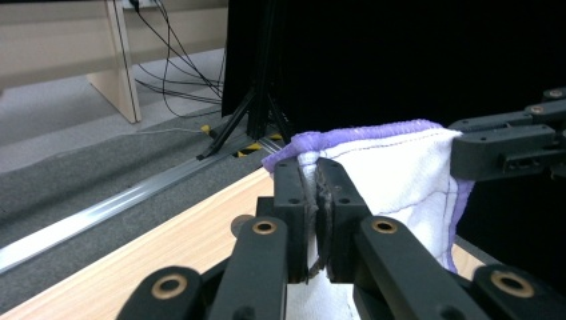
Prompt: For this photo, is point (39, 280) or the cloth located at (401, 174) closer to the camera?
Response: The cloth located at (401, 174) is the nearer one.

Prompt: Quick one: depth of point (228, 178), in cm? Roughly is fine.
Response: 139 centimeters or so.

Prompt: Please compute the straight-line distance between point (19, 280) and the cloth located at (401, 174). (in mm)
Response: Around 1221 millimeters, point to point.

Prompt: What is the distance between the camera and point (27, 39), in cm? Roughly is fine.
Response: Depth: 106 centimeters.

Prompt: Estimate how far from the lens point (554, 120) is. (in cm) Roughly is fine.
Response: Its depth is about 14 centimeters.

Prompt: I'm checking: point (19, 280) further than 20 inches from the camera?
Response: yes

